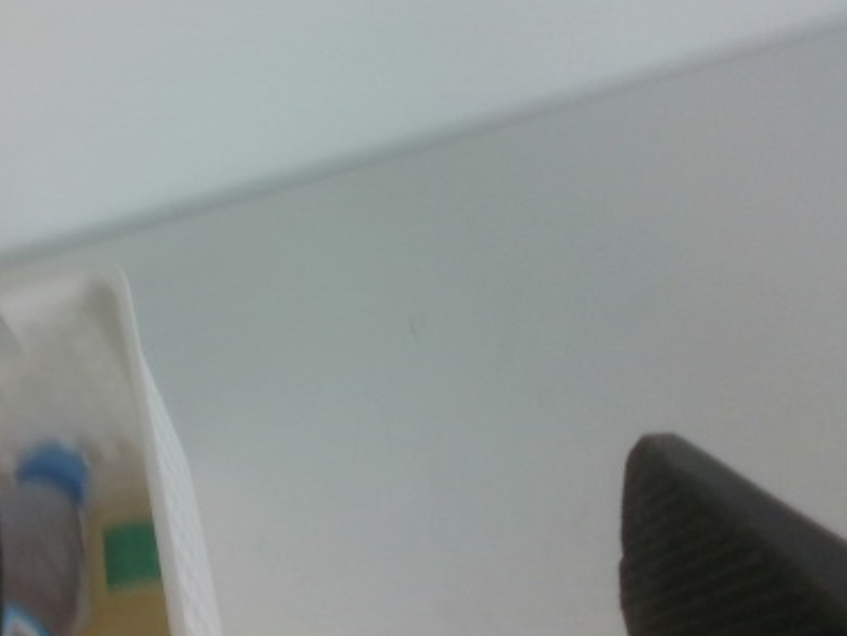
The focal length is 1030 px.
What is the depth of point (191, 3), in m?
0.48
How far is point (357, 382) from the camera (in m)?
0.51
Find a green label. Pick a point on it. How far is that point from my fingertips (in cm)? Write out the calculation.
Where the fingertips would meet: pixel (332, 512), depth ≈ 11.9 cm
Green label: pixel (130, 557), depth ≈ 46.0 cm
Ahead = object depth − fingertip depth = 46.0 − 11.9 = 34.1 cm
Right of the fingertips ≈ -7.9 cm
Down from the fingertips ≈ 10.2 cm
Straight-line distance = √(ahead² + right² + down²) = √(34.1² + (-7.9)² + 10.2²) = 36.5 cm
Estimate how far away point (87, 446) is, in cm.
46.0
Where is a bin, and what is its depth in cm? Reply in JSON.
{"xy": [157, 448], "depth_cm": 34.2}
